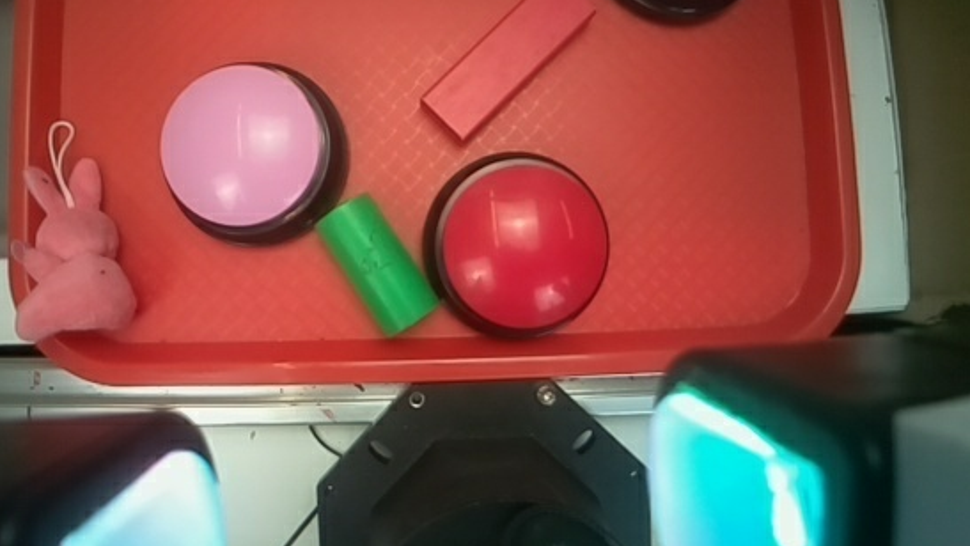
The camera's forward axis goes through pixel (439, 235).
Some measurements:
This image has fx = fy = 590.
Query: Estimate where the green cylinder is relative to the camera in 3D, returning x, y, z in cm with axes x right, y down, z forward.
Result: (-2.8, 1.2, 26.0)
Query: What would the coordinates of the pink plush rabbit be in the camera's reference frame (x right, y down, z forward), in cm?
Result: (-16.7, 1.0, 25.6)
